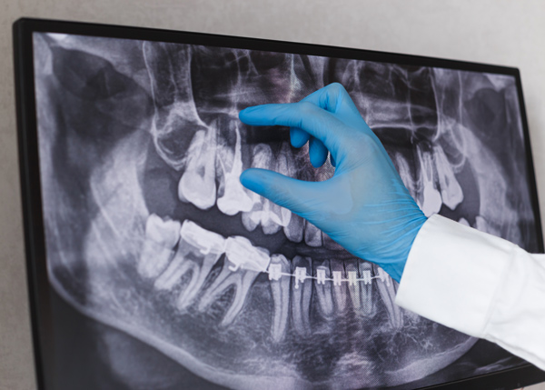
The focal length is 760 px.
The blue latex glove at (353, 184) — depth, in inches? 21.6
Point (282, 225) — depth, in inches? 22.5
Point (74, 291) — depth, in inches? 19.8
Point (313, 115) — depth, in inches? 21.7
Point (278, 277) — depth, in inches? 22.2
